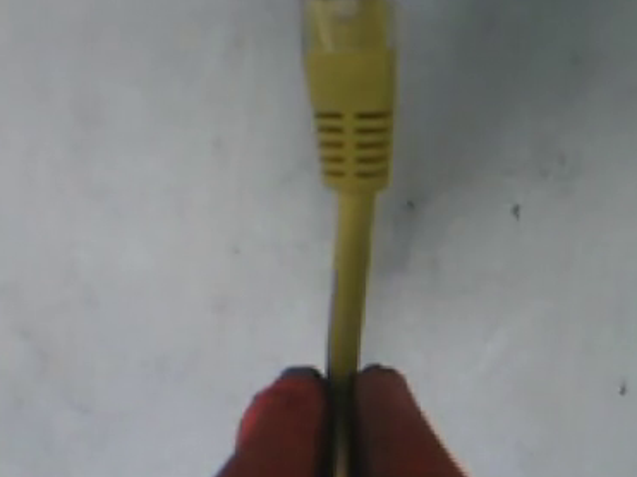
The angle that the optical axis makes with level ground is 80°.
